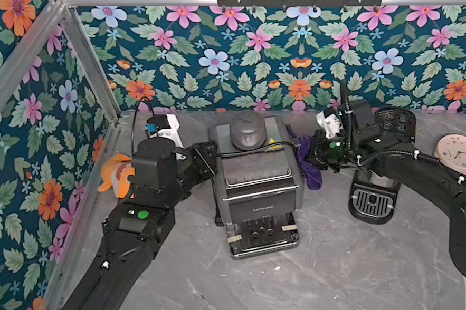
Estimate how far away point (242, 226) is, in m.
0.936
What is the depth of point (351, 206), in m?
1.000
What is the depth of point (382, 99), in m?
1.230
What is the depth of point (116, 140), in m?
1.184
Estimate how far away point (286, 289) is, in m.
0.881
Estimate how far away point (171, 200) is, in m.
0.627
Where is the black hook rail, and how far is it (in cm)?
(286, 1), 93.3 cm
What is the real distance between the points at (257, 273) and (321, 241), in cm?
17.5
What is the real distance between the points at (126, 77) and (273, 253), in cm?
68.7
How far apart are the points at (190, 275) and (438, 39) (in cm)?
89.5
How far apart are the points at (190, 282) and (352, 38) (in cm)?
75.5
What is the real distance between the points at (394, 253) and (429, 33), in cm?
59.4
